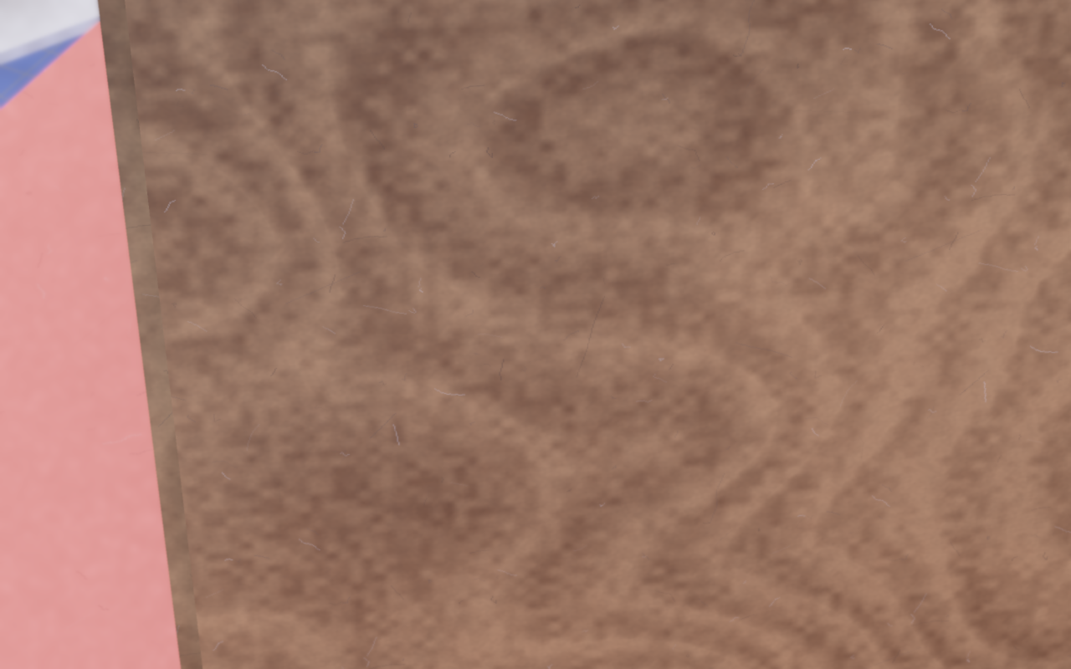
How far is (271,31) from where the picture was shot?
1.020ft

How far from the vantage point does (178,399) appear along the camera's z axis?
0.347 m

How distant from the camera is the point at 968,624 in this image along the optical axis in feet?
1.290

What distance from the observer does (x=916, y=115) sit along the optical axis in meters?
0.330

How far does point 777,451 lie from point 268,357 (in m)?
0.071

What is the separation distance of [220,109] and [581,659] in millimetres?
111

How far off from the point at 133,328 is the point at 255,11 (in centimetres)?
26.0

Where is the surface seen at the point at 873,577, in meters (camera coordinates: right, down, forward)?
(0.048, 0.035, 0.384)

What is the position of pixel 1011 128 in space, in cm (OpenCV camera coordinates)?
(5.9, -2.5, 33.3)

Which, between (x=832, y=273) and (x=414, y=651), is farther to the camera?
(x=414, y=651)

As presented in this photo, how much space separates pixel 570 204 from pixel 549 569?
6.5 centimetres

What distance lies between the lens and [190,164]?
1.057ft

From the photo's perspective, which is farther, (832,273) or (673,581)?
(673,581)

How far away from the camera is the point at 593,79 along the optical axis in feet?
1.052

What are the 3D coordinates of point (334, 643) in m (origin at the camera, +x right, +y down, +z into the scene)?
(-0.028, 0.044, 0.381)

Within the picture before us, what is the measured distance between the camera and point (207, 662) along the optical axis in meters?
0.381

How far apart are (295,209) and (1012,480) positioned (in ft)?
0.365

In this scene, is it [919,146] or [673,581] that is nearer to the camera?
[919,146]

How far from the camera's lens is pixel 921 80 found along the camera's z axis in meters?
0.326

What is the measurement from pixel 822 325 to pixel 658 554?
45 mm

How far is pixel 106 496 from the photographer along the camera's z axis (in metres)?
0.524
